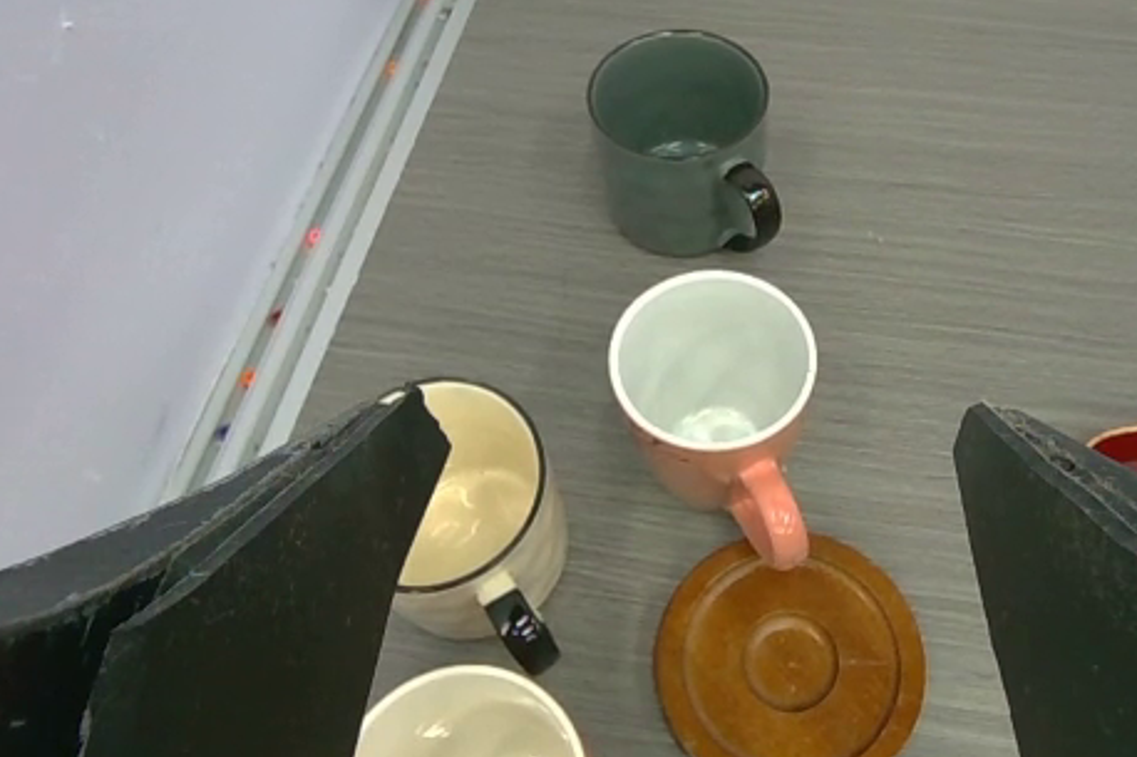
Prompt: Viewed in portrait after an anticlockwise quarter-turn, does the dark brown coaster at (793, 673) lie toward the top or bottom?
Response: top

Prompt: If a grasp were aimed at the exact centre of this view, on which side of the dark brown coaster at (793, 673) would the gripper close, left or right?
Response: left

